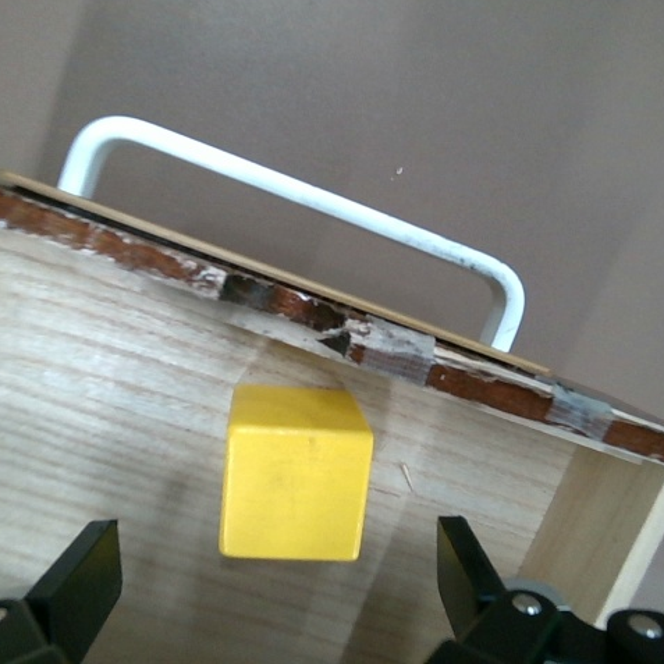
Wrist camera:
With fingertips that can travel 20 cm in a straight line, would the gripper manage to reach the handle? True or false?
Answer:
true
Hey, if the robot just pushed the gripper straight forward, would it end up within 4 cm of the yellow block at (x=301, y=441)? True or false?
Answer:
true
